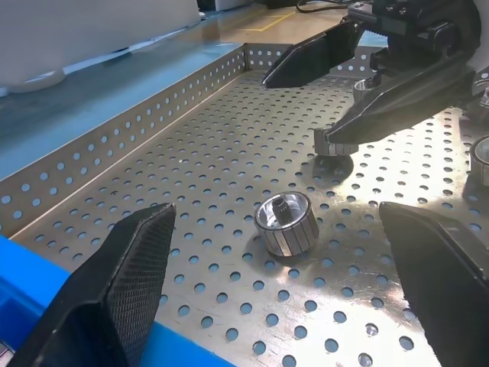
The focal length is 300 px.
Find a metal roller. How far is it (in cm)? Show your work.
Pixel: (286, 223)
Edges: (276, 195), (296, 254)
Size in the image = √((296 − 276)² + (254 − 195)²) = 62 px
Physical size ≈ 3.7 cm
Depth = focal length × physical size / size in the image = 300 × 3.7 / 62 = 17.9 cm
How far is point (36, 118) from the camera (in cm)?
40.0
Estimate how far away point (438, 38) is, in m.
0.157
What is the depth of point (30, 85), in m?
0.473
